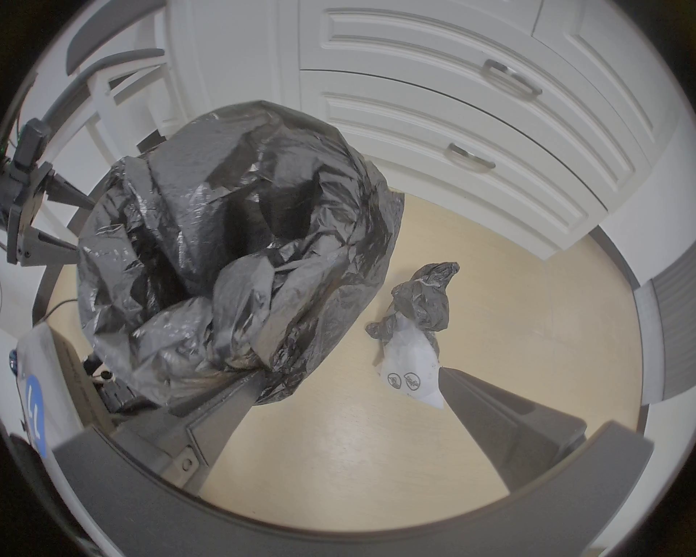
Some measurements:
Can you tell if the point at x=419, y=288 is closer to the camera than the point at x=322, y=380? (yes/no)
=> yes
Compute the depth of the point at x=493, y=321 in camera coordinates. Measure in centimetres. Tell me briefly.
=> The scene depth at the point at x=493, y=321 is 33.2 centimeters.
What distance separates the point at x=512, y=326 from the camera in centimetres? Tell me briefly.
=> The scene depth at the point at x=512, y=326 is 32.9 centimeters.
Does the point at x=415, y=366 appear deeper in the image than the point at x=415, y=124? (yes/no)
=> no
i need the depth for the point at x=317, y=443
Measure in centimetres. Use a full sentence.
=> The camera's distance to the point at x=317, y=443 comes out to 22.6 centimeters.
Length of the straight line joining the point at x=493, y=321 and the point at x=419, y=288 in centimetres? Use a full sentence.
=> The point at x=493, y=321 and the point at x=419, y=288 sit about 25.9 centimeters from each other.
